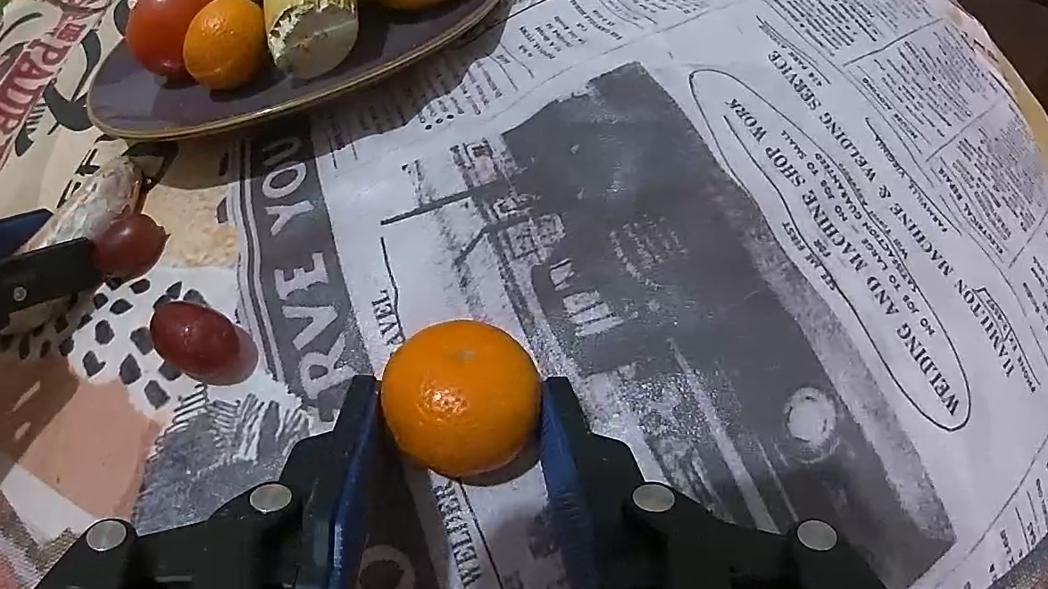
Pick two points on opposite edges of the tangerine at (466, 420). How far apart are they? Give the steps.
Physical span ≈ 3.2 cm
Edge pixels: (442, 322), (480, 473)
Span in pixels = √((480 - 442)² + (473 - 322)²) = 156 px
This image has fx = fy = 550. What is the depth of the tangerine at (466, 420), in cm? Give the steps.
Depth = focal length · physical span / span in pixels = 550 · 3.2 / 156 = 11.3 cm
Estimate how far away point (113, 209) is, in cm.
18.0
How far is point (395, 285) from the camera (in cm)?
14.7
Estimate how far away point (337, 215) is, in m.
0.161
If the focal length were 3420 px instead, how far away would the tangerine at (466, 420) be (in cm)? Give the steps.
Depth = focal length · physical span / span in pixels = 3420 · 3.2 / 156 = 70.2 cm
